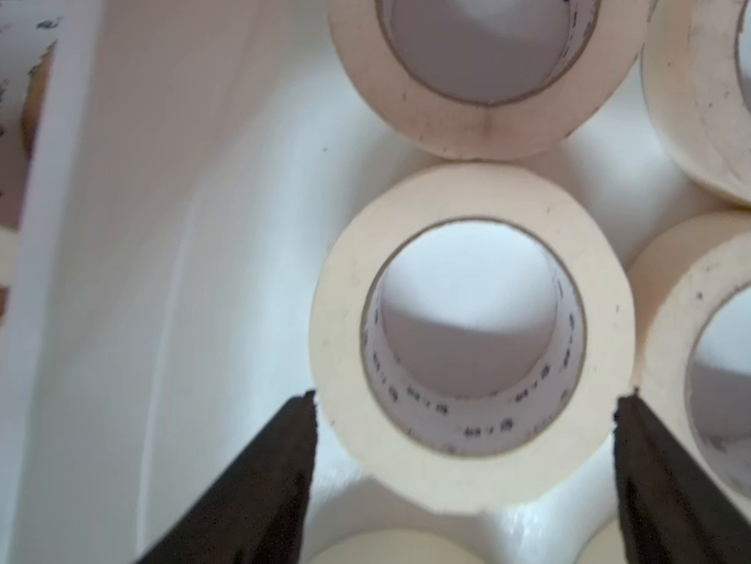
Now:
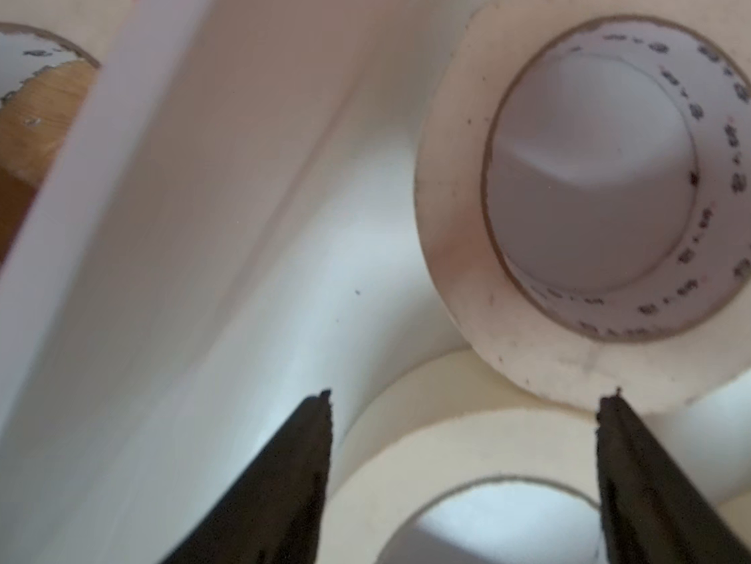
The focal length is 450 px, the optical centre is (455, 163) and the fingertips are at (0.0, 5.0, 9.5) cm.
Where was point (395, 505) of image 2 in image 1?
[370, 258]
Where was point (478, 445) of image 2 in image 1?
[420, 201]
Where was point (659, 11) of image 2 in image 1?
out of view
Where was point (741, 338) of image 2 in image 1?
[596, 78]
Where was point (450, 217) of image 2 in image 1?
[360, 44]
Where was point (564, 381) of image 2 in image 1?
[471, 142]
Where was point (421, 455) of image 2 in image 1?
[380, 217]
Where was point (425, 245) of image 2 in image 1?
[348, 70]
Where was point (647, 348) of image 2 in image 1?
[527, 103]
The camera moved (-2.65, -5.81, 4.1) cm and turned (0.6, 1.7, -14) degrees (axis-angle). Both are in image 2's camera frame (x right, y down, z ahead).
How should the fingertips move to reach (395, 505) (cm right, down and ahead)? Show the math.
Match in image 1: (370, 258)
Lens distortion: small
With the camera's turn undone = (370, 258) rotated by (-0.6, -1.7, 14) degrees = (335, 238)
Disparity in y = 238 - 505 = -267 px
Pixels from centre = 238 - 163 = 75 px
Depth = (focal length · move down - pixels from centre · move ahead) / disparity = (450 · (-5.81) - 75 · 4.1) / (-267) = (-2614.5 - 307.5) / (-267) = -2922 / (-267) = 10.9 cm
Right of the camera ≈ -1.5 cm
Down from the camera ≈ 7.8 cm
From the fingertips = (right, down, depth) - fingertips = (-1.5, 7.8, 10.9) - (0.0, 5.0, 9.5) = (-1.5, 2.8, 1.4) cm
Between the fingers? no
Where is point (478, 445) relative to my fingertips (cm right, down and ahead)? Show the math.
Match in image 1: (420, 201)
Lens distortion: small
With the camera's turn undone = (420, 201) rotated by (-0.6, -1.7, 14) degrees = (398, 195)
Disparity in y = 195 - 445 = -250 px
Pixels from centre = 195 - 163 = 32 px
Depth = (focal length · move down - pixels from centre · move ahead) / disparity = (450 · (-5.81) - 32 · 4.1) / (-250) = (-2614.5 - 131.2) / (-250) = -2745.7 / (-250) = 11.0 cm
Right of the camera ≈ 0.6 cm
Down from the camera ≈ 6.5 cm
From the fingertips = (right, down, depth) - fingertips = (0.6, 6.5, 11.0) - (0.0, 5.0, 9.5) = (0.6, 1.5, 1.5) cm
Between the fingers? no
